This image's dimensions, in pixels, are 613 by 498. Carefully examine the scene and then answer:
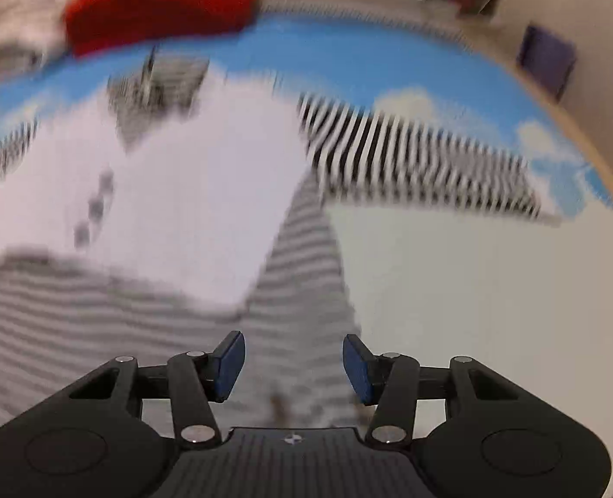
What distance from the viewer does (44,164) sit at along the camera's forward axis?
15.62 inches

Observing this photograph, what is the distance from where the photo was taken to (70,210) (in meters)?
0.333

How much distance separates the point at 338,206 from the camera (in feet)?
1.226

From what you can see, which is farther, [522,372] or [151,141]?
[151,141]

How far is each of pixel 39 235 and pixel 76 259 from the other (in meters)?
0.093

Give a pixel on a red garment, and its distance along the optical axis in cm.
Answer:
(159, 8), 64.2 cm

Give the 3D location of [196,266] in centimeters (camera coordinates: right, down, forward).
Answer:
(-10.5, 1.6, 29.8)

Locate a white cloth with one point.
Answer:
(233,197)

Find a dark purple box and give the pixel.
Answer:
[547, 60]

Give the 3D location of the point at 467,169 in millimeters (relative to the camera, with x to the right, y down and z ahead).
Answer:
(249, -124, 447)

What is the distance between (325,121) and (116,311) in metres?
0.397

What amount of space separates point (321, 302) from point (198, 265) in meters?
0.122

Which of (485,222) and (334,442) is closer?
(334,442)

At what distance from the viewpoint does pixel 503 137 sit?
538 mm

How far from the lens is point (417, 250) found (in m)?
0.342

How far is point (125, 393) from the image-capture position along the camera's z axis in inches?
2.55

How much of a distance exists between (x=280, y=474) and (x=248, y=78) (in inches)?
27.09

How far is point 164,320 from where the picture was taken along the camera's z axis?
0.869 feet

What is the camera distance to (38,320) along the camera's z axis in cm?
24.1

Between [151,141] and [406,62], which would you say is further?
[406,62]
